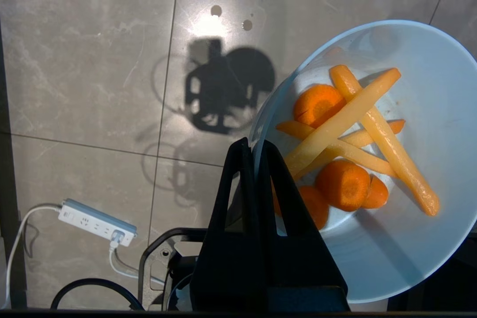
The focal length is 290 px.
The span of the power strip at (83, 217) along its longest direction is 21 cm.
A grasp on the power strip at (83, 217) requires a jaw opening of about 6 cm.
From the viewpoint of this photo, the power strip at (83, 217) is 79 cm away.
